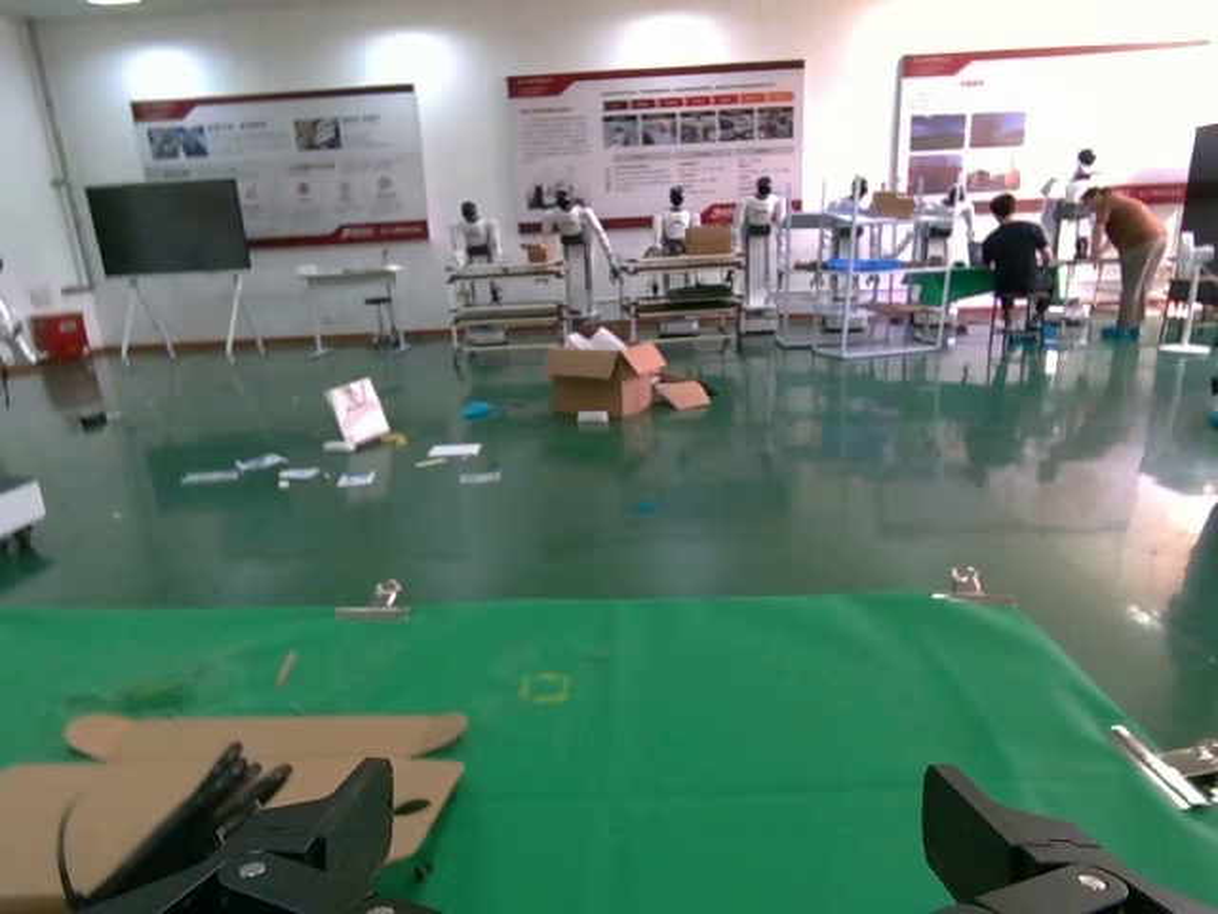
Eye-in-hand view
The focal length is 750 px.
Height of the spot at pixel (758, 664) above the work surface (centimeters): 0.0
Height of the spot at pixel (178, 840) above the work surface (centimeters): 8.3
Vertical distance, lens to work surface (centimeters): 35.9
